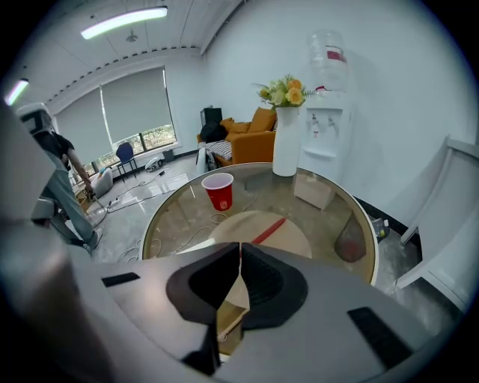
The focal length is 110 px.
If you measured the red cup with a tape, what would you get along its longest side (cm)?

8.9

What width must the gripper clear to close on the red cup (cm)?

5.4

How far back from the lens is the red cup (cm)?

23.6

